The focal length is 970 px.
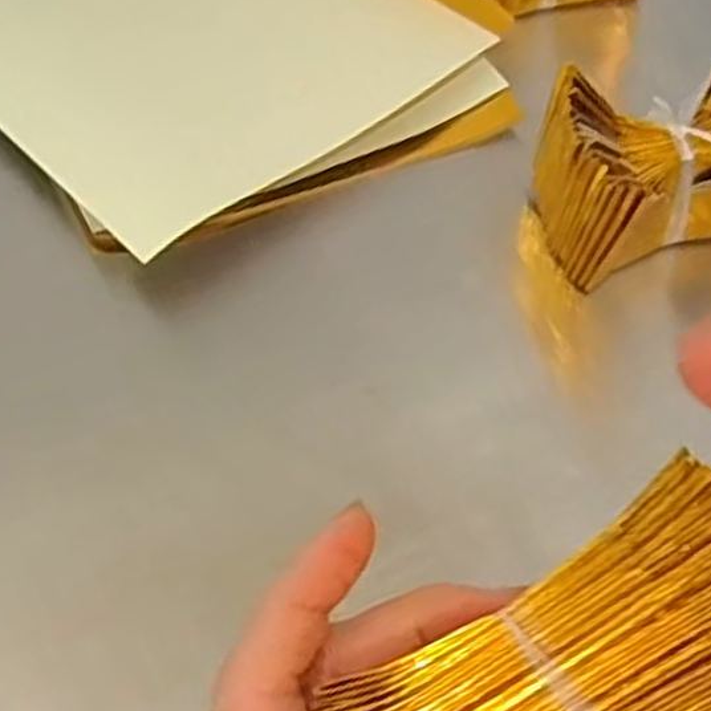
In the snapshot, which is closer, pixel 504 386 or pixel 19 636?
pixel 19 636

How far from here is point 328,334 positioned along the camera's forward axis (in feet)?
1.421

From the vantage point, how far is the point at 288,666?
20.3cm

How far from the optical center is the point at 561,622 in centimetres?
18.2

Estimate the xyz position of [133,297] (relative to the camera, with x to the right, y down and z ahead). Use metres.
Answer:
(-0.098, -0.024, 0.453)

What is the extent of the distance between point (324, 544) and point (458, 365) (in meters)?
0.222

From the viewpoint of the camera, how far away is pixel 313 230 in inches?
18.20

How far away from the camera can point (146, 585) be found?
36.6 cm

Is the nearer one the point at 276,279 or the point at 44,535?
the point at 44,535

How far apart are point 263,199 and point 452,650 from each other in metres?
0.315

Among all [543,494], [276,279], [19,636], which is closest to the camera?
[19,636]

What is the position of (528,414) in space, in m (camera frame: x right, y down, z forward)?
(0.075, 0.026, 0.411)

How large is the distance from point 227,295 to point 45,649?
17.1cm

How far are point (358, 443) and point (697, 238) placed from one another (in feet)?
0.620

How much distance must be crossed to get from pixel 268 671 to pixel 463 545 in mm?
190

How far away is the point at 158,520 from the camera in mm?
384

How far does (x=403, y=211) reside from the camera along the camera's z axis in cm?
46.2

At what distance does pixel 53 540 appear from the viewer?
376mm

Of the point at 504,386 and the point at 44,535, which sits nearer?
the point at 44,535

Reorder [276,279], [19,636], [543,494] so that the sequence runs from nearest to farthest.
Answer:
[19,636], [543,494], [276,279]

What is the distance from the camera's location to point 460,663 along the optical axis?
189 millimetres

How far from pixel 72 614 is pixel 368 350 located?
6.33 inches

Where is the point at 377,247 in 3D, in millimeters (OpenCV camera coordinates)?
(11, -48, 454)
